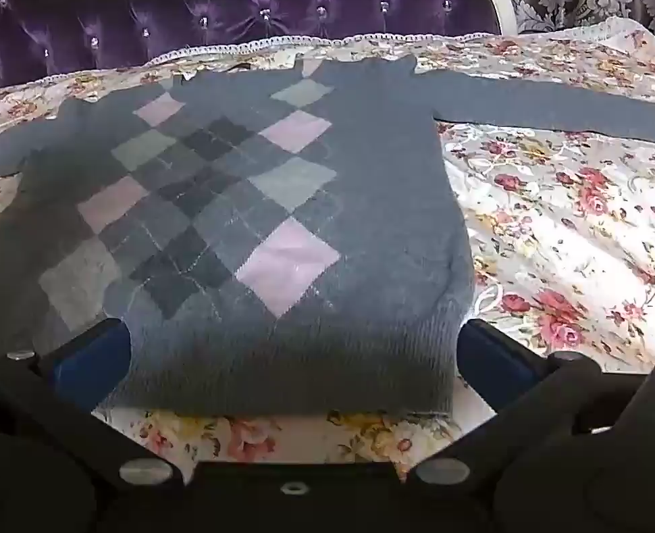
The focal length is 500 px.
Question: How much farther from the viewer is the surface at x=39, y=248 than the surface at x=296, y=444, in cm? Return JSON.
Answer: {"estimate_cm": 12.3}

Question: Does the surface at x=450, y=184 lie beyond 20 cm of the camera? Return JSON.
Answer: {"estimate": true}

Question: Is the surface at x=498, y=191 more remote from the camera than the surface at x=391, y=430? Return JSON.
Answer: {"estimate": true}

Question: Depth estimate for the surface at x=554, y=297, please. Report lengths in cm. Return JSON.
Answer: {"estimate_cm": 29.4}

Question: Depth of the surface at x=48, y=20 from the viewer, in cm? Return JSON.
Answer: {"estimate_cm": 68.3}

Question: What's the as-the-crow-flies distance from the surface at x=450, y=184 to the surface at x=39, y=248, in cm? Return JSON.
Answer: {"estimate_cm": 32.1}

